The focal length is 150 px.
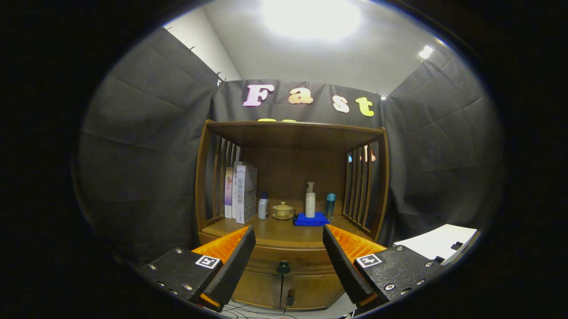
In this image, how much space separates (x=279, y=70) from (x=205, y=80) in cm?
201.8

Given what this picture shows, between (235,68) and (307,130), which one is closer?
(307,130)

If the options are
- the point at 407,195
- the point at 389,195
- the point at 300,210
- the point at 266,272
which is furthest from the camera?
the point at 389,195

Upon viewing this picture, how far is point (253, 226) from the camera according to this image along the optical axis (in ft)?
1.57

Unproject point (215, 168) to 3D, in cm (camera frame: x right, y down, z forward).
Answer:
(-25.0, 1.3, 46.3)

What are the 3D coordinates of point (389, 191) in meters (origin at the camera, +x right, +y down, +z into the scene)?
(0.896, 0.261, 1.031)

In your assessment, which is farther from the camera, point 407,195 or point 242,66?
point 242,66

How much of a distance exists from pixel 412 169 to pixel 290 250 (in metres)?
1.10

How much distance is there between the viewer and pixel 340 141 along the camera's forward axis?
502 mm

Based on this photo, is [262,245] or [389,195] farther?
[389,195]

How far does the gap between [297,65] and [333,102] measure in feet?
5.94

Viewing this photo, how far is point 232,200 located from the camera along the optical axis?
0.53 m

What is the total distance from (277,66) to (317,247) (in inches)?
128.97

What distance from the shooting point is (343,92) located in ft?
4.46

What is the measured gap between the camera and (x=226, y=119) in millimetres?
1151

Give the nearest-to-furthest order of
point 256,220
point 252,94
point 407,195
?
point 256,220 → point 407,195 → point 252,94

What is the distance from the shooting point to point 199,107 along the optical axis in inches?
38.80

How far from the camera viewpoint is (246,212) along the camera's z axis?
0.51 metres

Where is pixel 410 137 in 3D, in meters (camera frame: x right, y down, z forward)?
(1.036, -0.270, 0.880)

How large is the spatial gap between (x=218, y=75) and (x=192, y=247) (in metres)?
2.07

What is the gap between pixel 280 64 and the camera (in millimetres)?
2230

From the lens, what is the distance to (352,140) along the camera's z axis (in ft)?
1.56

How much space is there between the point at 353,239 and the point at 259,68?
343.2cm
